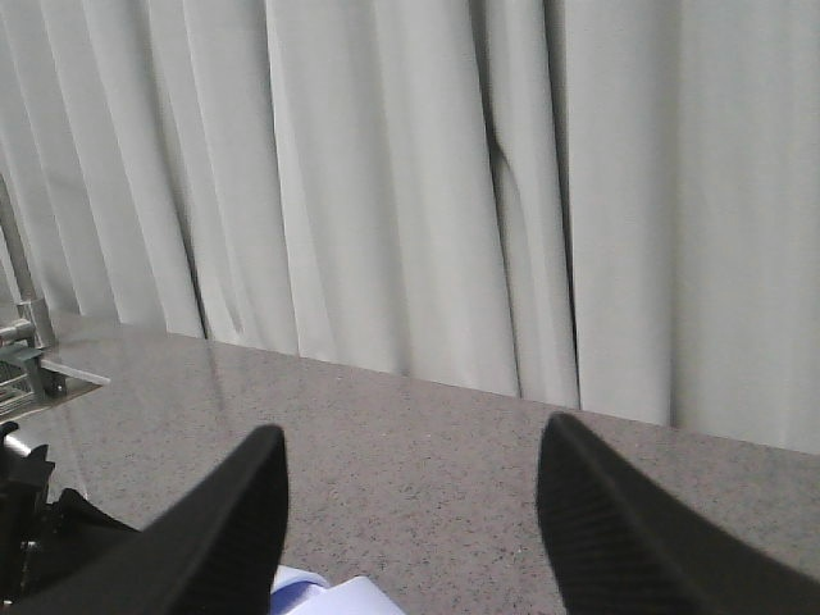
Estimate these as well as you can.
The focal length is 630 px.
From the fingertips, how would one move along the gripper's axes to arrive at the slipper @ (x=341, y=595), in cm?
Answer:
3.1 centimetres left; 14.8 centimetres down; 11.3 centimetres forward
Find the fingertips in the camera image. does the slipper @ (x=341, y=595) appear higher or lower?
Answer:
lower
